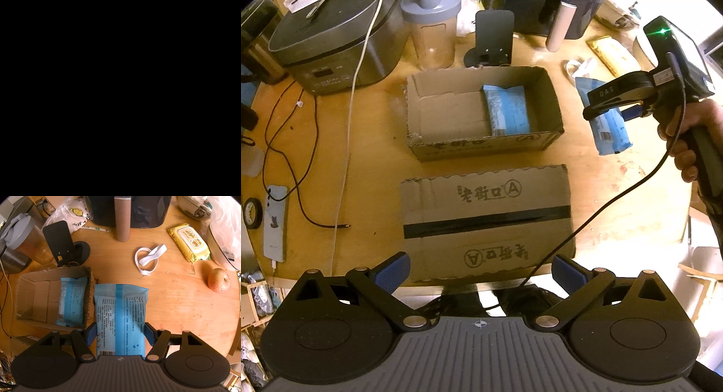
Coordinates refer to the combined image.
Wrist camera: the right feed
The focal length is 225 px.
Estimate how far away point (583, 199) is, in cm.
38.3
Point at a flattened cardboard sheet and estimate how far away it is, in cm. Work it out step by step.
Position in the image: (485, 223)
Opposite edges: (481, 173), (490, 273)
Apparent span = sqrt((490 - 481)**2 + (273 - 173)**2) = 100 px
Physical span ~ 12.5 cm
Distance from the camera = focal length * physical span / apparent span = 225 * 12.5 / 100 = 28.1 cm
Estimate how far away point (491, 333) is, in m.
0.056
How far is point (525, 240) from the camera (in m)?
0.280
